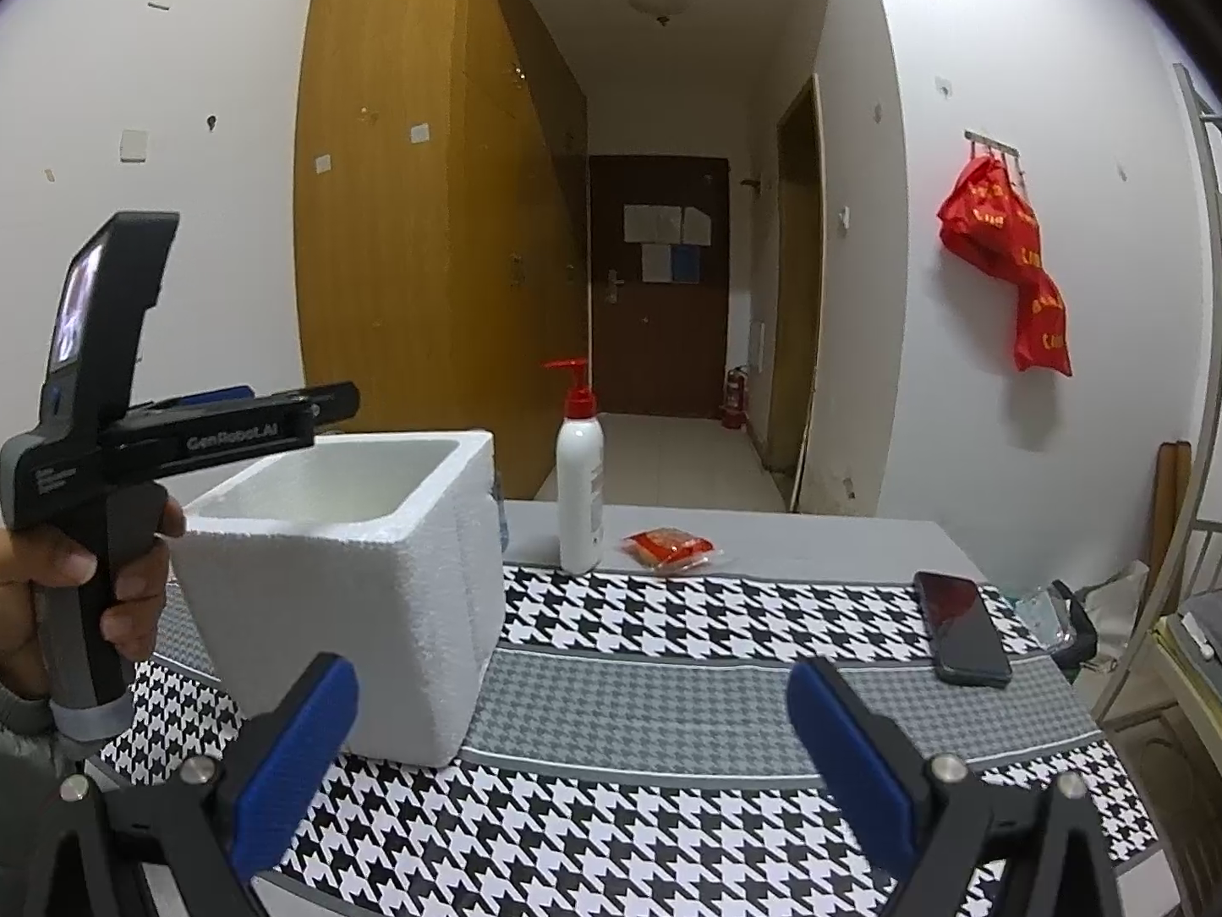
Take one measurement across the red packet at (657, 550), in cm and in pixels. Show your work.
Real size ≈ 9.7 cm
Endpoints: (623, 550), (714, 550)
Size in the image = 714 - 623 = 91 px
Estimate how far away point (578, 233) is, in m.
3.202
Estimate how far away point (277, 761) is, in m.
0.071
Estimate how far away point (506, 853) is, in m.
0.234
